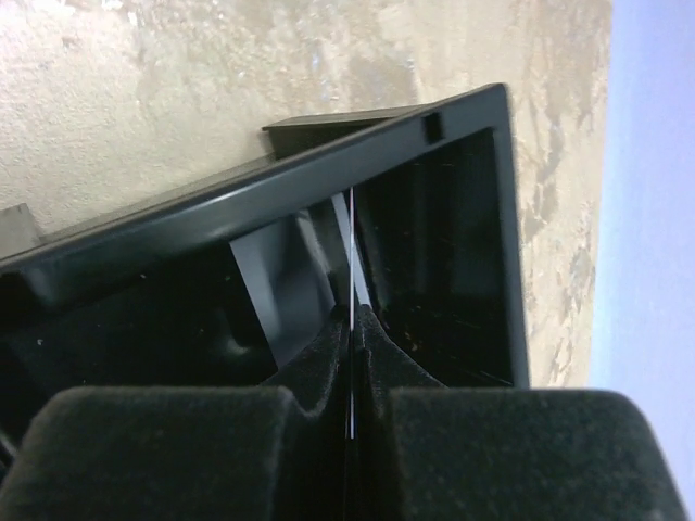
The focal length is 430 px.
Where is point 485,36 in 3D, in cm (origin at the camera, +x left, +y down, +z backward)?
(-7.0, -12.3, -22.6)

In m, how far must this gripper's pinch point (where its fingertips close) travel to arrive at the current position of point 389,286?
0.05

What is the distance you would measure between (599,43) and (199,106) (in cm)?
30.0

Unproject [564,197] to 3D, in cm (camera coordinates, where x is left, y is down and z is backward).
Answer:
(-15.6, -5.2, -31.5)

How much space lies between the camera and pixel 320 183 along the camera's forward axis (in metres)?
0.09

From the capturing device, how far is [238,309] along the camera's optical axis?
0.532 ft

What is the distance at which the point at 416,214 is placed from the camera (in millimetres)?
157

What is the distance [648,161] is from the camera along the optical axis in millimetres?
350

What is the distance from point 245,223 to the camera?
79mm

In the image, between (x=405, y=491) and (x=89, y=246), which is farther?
(x=89, y=246)

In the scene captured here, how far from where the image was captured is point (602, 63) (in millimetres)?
311

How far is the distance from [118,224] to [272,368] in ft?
0.40

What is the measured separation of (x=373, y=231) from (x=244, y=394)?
0.15m

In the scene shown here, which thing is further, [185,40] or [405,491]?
[185,40]

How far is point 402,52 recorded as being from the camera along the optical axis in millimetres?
192

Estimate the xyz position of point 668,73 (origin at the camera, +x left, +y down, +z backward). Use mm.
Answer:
(-240, -148, -322)

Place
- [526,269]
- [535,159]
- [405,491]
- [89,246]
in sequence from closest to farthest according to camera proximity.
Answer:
1. [405,491]
2. [89,246]
3. [535,159]
4. [526,269]

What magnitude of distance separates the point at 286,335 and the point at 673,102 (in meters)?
0.35

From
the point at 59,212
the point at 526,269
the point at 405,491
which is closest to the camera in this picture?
the point at 405,491

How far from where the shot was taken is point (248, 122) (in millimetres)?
154

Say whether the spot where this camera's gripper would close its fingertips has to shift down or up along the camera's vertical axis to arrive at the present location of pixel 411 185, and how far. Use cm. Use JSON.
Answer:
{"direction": "up", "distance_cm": 4.5}

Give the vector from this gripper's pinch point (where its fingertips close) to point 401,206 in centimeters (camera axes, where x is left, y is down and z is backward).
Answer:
(-1.9, -3.8, -1.2)

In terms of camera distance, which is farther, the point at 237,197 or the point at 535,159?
the point at 535,159

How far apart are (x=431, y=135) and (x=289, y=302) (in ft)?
0.32

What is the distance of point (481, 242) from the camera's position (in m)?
0.14

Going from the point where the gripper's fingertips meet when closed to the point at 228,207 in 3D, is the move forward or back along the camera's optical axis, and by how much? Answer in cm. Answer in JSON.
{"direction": "back", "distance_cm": 7.4}

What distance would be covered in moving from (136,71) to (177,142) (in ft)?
0.08
